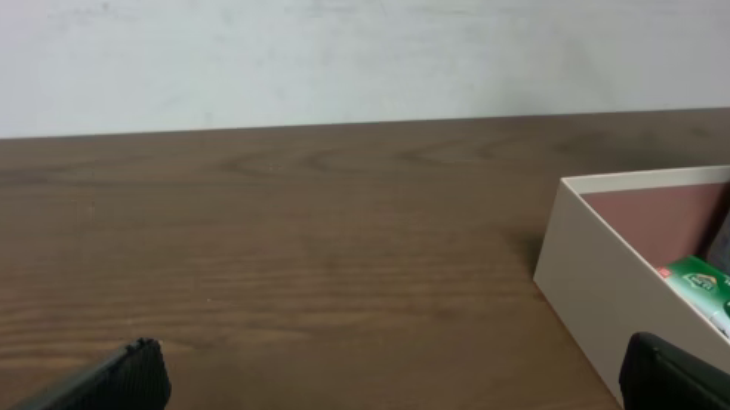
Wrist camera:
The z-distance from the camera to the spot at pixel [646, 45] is 605 mm.
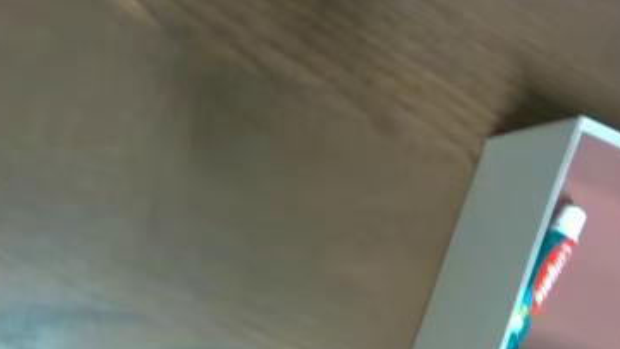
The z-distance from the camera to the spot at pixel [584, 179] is 437 mm.
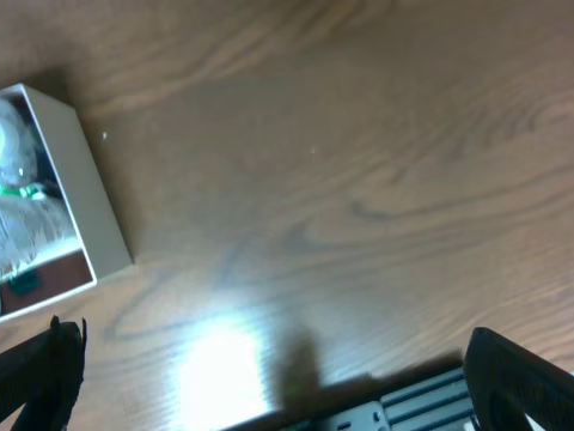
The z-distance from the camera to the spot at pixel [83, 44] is 422 mm.
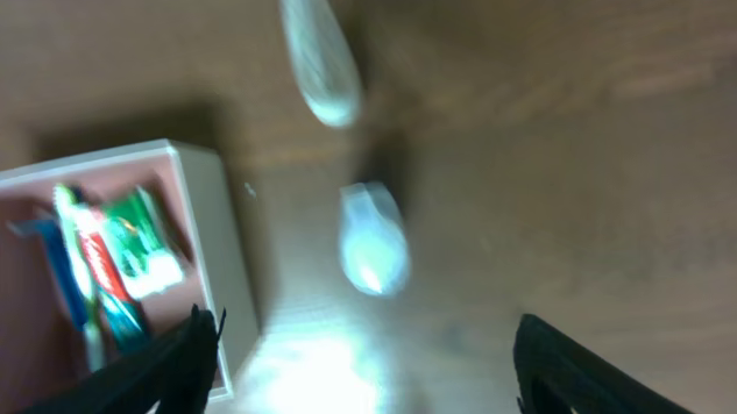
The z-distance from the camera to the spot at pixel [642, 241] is 368 mm.
